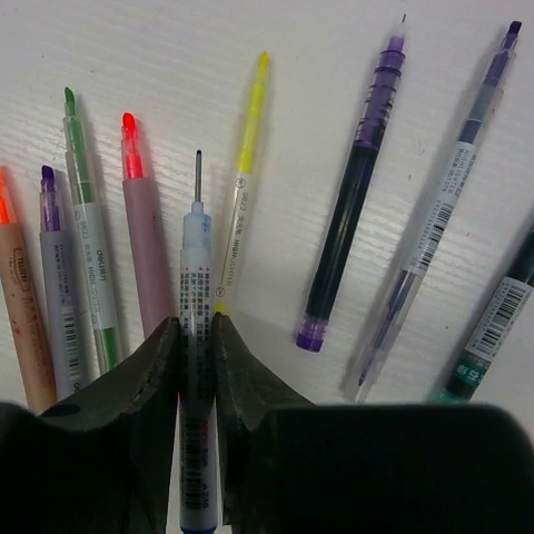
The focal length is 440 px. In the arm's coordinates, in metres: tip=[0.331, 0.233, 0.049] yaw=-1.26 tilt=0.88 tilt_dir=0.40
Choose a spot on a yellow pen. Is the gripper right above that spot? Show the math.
Yellow pen: at (234, 234)
Where the gripper would land: (196, 327)
Gap right in the picture ~ 0.011 m
Gap up in the picture ~ 0.032 m
Picture right, in the arm's axes = (cos(yaw), sin(yaw)) = (cos(-1.26), sin(-1.26)) = (0.306, -0.952)
Picture up, in the arm's axes = (-sin(yaw), cos(yaw)) = (0.952, 0.306)
Move = gap right * picture right + gap up * picture up = 0.011 * (0.306, -0.952) + 0.032 * (0.952, 0.306) = (0.034, -0.001) m
Goal = tip + move = (0.331, 0.233) + (0.034, -0.001) = (0.365, 0.232) m
Length of the move = sqrt(0.034**2 + (-0.001)**2) = 0.034 m
Lined up (within 0.02 m)? 0.034 >= 0.02, so no
